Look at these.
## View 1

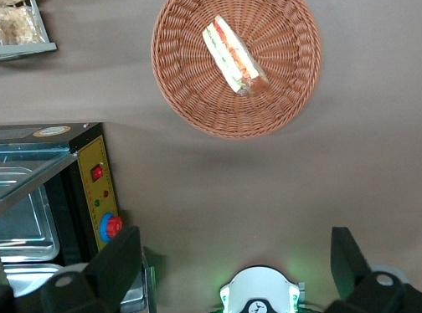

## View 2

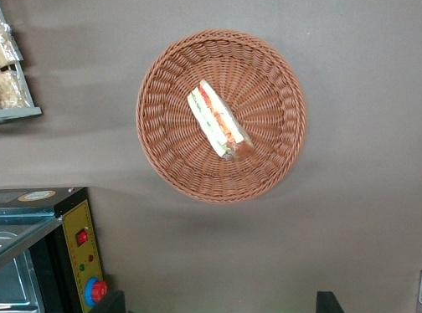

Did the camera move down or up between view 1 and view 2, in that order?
up
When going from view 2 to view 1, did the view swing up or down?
down
